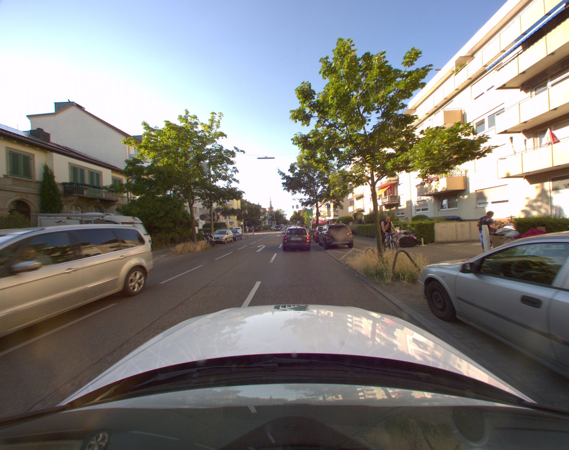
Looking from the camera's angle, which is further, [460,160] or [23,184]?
[23,184]

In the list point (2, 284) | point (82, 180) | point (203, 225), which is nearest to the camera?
point (2, 284)

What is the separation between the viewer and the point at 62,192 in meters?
16.7

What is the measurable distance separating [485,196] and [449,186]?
2.32 metres

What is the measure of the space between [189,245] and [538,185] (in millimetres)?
22762

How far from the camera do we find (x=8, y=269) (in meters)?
2.90

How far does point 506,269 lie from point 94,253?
23.0ft

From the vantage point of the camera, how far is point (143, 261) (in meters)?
5.40

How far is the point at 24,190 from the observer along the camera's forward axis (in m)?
14.7

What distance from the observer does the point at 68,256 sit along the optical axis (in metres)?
3.61

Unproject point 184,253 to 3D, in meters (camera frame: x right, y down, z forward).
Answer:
(-7.15, 2.03, 14.71)

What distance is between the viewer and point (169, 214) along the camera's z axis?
1946 cm

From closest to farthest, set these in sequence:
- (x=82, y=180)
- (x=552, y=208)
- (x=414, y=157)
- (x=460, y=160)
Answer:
(x=414, y=157), (x=460, y=160), (x=552, y=208), (x=82, y=180)

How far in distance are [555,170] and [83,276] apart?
20119mm

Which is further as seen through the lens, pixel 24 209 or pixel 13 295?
pixel 24 209

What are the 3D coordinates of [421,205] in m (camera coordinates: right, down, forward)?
(14.87, -1.96, 23.81)

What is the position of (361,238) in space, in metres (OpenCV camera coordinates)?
(6.63, 1.35, 19.22)

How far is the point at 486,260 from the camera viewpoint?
8.86 ft

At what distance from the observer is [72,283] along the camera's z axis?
3679mm

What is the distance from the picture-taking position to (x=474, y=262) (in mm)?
2713

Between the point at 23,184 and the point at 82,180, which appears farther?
the point at 82,180

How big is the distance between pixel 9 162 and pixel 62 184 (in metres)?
2.86

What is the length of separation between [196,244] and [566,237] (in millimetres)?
17504
